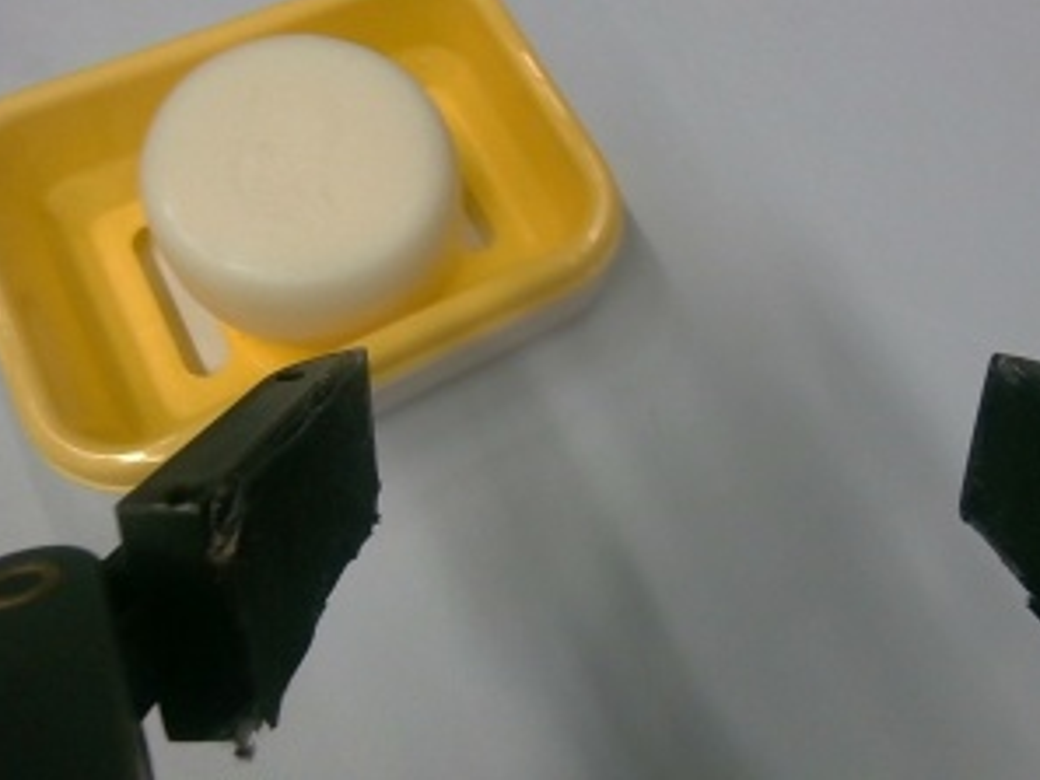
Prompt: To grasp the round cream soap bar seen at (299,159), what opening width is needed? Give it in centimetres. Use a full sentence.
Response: The real width of the round cream soap bar seen at (299,159) is roughly 6.2 centimeters.

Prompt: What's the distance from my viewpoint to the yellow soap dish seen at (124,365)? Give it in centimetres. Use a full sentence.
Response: The yellow soap dish seen at (124,365) is at a depth of 17.1 centimeters.

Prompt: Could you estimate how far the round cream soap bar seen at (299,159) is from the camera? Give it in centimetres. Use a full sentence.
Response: The round cream soap bar seen at (299,159) lies at roughly 15.4 centimeters from the camera.

